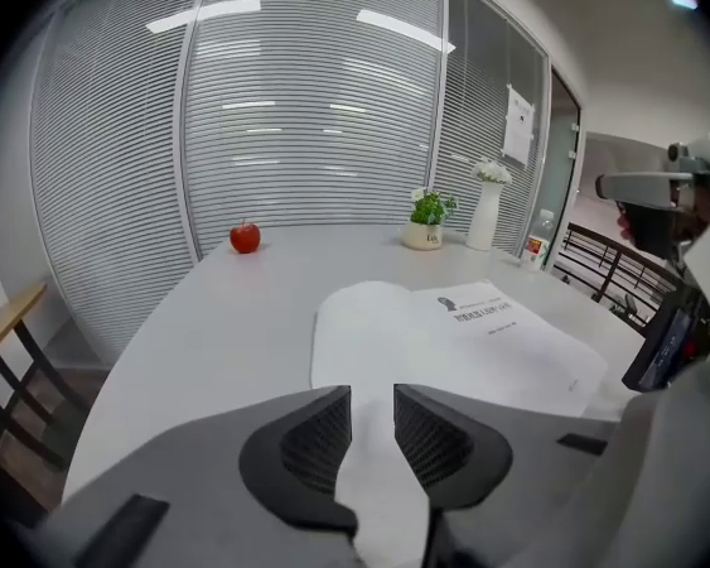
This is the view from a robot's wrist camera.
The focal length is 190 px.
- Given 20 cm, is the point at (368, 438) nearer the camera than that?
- Yes
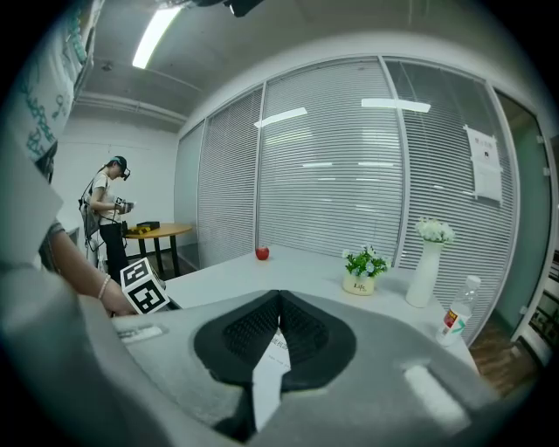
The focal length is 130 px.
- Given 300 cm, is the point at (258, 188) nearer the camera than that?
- Yes
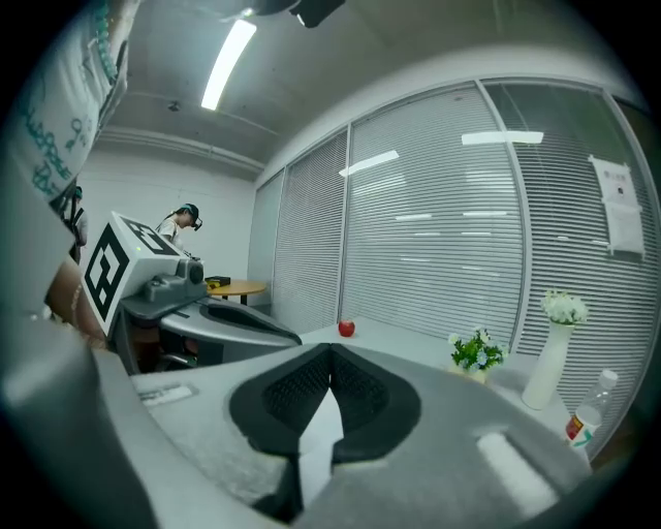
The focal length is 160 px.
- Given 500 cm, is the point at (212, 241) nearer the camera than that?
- Yes
